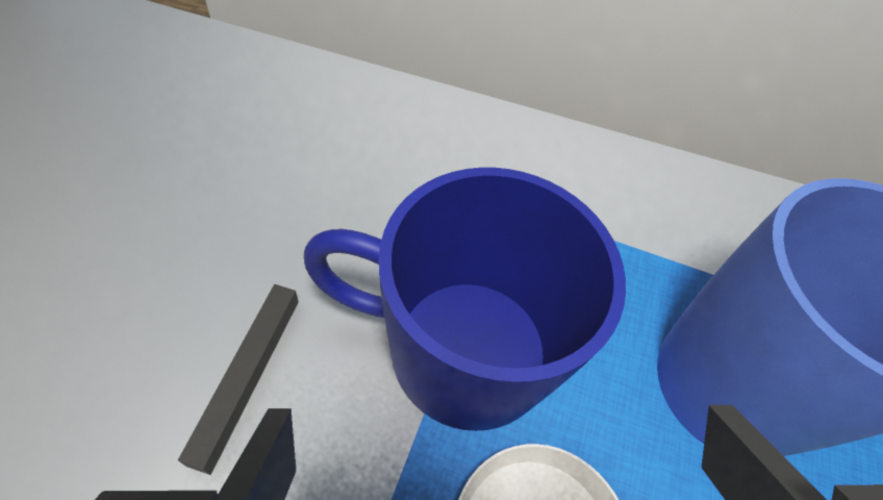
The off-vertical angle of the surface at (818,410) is 2°.
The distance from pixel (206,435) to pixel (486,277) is 15 cm.
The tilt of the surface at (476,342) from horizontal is 0°.
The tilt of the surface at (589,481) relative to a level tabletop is 71°.
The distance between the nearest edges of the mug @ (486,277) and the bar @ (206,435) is 2 cm.
